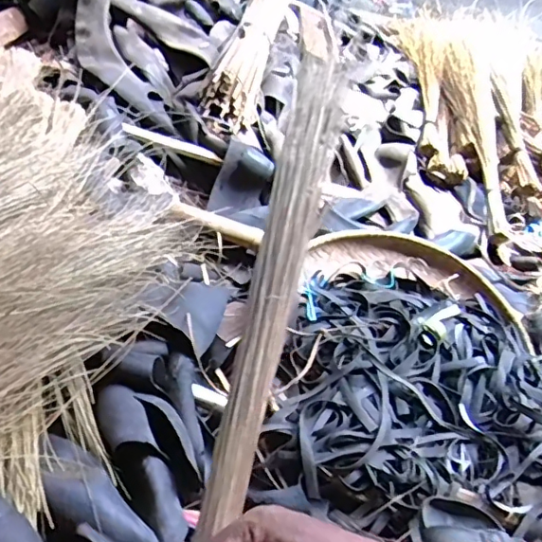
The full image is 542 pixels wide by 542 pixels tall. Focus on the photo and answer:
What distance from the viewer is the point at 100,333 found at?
770 millimetres

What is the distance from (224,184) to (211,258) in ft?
0.60

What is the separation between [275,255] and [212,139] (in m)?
0.74

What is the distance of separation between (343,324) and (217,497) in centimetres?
58.2

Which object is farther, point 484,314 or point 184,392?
point 484,314

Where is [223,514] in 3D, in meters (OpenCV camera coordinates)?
(-0.036, 0.185, 0.410)

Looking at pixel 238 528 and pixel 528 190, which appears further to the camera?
pixel 528 190

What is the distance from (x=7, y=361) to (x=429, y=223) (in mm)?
957

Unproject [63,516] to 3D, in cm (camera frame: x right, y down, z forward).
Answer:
(-25.6, 30.4, 66.4)

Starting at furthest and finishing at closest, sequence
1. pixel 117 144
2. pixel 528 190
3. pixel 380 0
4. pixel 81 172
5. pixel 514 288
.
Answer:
pixel 380 0, pixel 528 190, pixel 514 288, pixel 117 144, pixel 81 172

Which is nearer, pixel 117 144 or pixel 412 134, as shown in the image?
pixel 117 144

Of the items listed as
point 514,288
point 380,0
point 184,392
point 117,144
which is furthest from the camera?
point 380,0

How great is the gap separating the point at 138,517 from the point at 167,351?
10.28 inches

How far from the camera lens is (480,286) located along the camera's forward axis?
110.2 cm

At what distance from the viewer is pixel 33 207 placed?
0.85 metres

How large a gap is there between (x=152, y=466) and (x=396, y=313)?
511 millimetres

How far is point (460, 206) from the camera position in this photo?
136.1cm

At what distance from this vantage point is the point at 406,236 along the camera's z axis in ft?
3.69

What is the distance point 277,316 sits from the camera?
0.50m

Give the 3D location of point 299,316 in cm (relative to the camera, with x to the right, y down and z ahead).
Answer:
(5.2, 8.3, 97.8)

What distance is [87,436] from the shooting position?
2.442 feet

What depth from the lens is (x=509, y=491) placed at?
85.1 centimetres

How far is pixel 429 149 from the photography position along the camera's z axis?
142.1 cm
